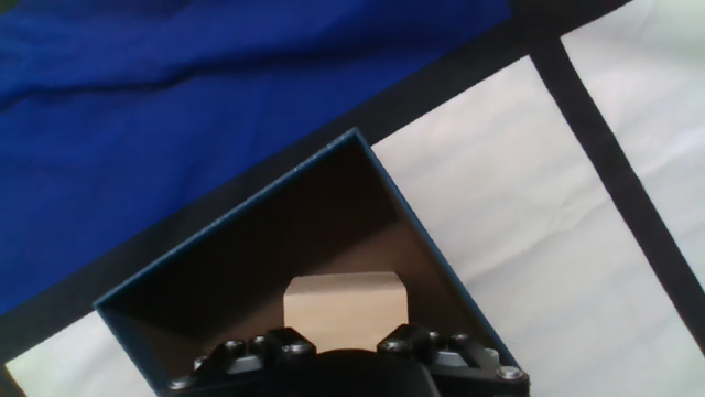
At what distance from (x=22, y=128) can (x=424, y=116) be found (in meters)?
0.238

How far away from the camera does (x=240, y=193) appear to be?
0.299 meters

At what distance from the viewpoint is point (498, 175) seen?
30.3 cm

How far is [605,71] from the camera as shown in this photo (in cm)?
30.4

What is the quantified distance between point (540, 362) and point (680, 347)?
0.287 ft

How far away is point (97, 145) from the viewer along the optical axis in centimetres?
29.6

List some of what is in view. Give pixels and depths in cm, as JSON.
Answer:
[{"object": "gift box", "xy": [277, 237], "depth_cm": 29.7}]

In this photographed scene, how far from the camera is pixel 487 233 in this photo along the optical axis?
30.3 centimetres

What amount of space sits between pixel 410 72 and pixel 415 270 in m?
0.120

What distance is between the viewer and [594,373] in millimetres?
305

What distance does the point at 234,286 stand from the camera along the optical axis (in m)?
0.297

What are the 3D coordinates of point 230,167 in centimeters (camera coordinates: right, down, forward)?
(-7.5, -1.6, 29.8)

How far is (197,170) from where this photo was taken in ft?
0.977

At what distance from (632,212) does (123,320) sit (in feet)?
0.959

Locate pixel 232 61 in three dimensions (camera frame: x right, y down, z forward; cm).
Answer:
(-7.3, -7.8, 29.5)
